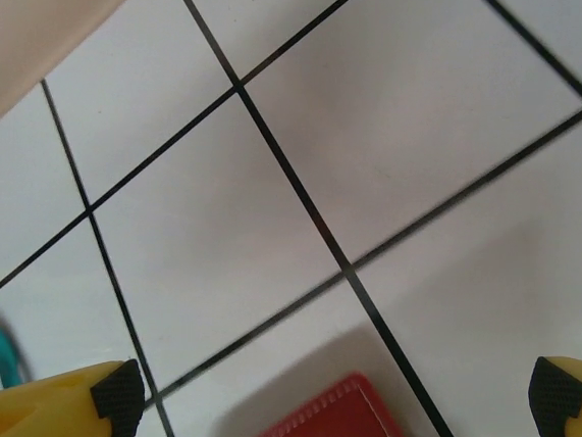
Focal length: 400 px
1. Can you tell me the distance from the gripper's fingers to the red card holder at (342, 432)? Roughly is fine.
Right now, the red card holder is 6 centimetres from the gripper tips.
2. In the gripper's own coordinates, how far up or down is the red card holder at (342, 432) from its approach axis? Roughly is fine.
The gripper's vertical error to the red card holder at (342, 432), expressed in its own frame, is 5 centimetres down.
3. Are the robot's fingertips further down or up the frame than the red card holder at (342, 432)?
The robot's fingertips are further up in the frame.
